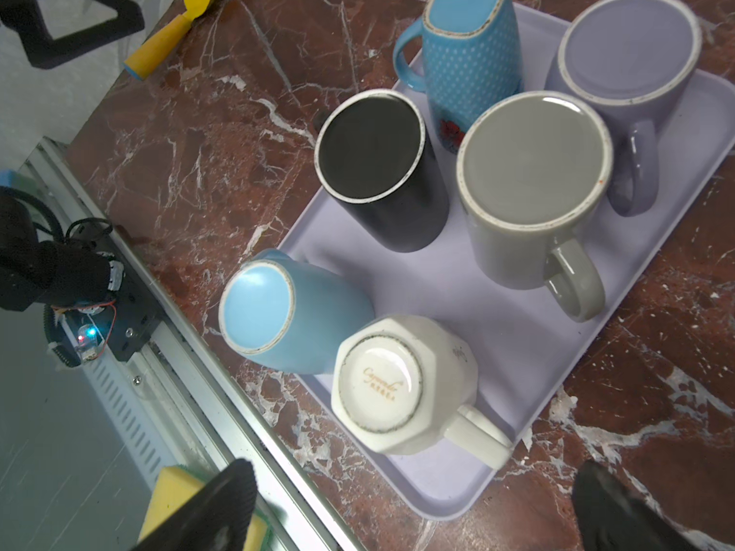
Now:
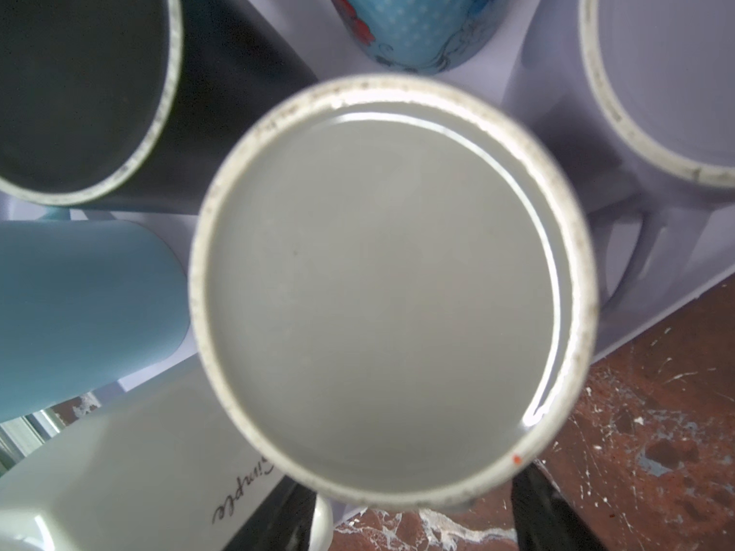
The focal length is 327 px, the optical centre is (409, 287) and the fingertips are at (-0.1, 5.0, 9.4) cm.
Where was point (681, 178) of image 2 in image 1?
[626, 104]
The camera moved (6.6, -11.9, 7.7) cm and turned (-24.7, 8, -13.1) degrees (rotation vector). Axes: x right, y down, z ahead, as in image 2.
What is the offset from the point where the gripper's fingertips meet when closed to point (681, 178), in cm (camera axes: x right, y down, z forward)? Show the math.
In image 1: (626, 104)
Lens distortion: small, but non-square pixels can throw off triangulation
Depth by eye ≈ 7.4 cm
Right of the camera ≈ 6.2 cm
Down from the camera ≈ -2.3 cm
From the fingertips = (right, down, depth) - fingertips = (6.2, -2.3, 7.4) - (-0.1, 5.0, 9.4) = (6.3, -7.3, -2.0) cm
Between the fingers? no
